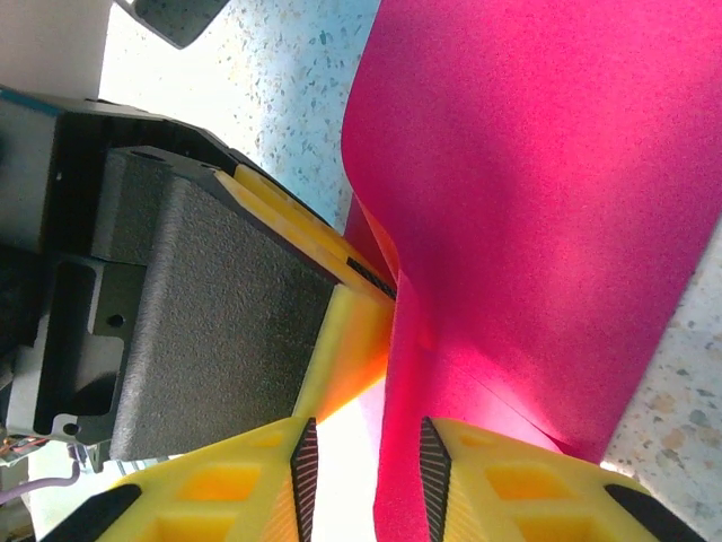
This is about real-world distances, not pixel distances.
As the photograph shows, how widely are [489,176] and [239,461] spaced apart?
85mm

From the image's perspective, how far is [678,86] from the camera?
0.266 ft

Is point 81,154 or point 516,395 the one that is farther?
point 516,395

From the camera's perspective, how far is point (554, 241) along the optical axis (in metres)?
0.099

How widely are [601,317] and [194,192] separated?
0.277 ft

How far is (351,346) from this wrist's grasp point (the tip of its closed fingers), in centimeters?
2.0

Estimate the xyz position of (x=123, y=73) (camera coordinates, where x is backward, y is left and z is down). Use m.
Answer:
(-0.300, 0.164, -0.138)

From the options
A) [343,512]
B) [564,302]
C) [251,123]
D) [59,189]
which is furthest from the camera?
[251,123]

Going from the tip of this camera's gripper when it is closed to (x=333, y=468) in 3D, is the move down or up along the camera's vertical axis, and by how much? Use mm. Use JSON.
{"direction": "down", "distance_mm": 36}

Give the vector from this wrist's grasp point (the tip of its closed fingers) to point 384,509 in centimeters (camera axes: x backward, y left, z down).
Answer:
(-4.0, -0.5, 3.6)

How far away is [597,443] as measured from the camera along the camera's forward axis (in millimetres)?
95

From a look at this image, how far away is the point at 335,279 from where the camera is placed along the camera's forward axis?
0.084 meters

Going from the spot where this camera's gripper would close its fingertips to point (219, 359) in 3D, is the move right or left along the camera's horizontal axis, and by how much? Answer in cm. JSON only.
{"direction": "left", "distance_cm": 2.8}

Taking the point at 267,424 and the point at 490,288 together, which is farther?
the point at 490,288

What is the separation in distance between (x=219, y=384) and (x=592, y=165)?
88 mm

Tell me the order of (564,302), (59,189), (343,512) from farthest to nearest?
(343,512), (564,302), (59,189)

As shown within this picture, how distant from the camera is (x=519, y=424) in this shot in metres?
0.108

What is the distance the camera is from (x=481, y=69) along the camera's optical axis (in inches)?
4.29

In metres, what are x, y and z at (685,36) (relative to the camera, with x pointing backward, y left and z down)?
(-0.080, -0.059, -0.044)

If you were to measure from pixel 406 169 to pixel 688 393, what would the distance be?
0.280 ft

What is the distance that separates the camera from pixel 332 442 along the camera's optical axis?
0.162 metres

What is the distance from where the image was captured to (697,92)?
0.079 metres

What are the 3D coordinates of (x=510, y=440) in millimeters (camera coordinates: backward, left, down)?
(-76, -26, 29)

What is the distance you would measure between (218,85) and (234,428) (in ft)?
0.569

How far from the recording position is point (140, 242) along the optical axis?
3.18 inches

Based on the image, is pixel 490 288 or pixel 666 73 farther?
pixel 490 288
